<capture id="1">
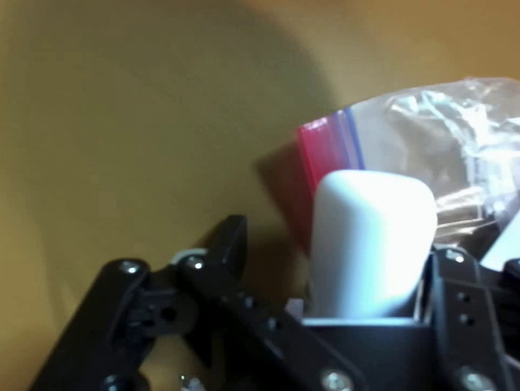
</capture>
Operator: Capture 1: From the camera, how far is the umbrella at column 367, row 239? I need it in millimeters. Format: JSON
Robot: {"value_mm": 114}
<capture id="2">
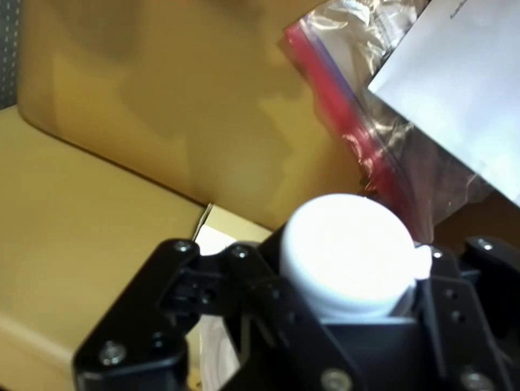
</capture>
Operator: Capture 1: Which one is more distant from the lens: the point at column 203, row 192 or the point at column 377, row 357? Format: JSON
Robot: {"value": "point at column 203, row 192"}
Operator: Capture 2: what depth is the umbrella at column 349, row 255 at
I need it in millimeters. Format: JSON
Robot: {"value_mm": 109}
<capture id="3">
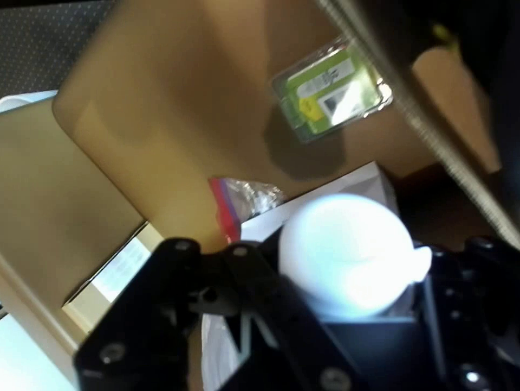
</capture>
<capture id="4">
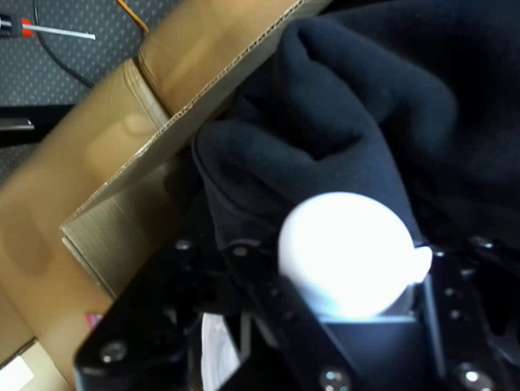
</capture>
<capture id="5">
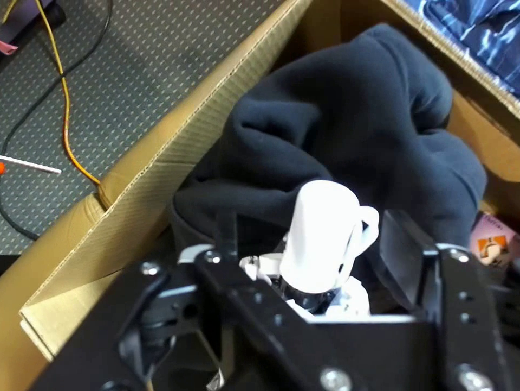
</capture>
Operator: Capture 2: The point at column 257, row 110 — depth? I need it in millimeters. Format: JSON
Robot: {"value_mm": 416}
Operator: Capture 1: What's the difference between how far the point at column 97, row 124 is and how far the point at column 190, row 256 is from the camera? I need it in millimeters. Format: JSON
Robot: {"value_mm": 37}
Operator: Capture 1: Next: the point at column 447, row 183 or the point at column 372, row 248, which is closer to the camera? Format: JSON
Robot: {"value": "point at column 372, row 248"}
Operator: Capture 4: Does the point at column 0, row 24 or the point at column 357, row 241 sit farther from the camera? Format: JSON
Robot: {"value": "point at column 0, row 24"}
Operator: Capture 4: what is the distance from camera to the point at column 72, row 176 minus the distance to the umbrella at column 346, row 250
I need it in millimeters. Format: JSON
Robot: {"value_mm": 554}
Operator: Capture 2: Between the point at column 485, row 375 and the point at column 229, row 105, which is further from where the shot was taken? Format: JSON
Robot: {"value": "point at column 229, row 105"}
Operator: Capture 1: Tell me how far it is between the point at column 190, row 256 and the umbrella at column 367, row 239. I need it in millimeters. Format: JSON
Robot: {"value_mm": 55}
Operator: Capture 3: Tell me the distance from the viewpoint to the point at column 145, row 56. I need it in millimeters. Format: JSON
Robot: {"value_mm": 585}
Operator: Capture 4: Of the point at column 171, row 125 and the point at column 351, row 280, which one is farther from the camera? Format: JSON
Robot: {"value": "point at column 171, row 125"}
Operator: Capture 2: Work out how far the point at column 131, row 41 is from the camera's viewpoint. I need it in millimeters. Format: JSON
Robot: {"value_mm": 409}
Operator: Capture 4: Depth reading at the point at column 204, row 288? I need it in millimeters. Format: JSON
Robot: {"value_mm": 109}
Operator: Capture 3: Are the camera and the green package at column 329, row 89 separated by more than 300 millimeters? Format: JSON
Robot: {"value": true}
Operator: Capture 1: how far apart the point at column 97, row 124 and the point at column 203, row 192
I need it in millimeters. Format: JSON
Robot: {"value_mm": 53}
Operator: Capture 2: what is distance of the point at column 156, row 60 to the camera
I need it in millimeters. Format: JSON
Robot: {"value_mm": 413}
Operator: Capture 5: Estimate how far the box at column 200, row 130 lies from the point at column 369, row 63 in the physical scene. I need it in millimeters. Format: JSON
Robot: {"value_mm": 159}
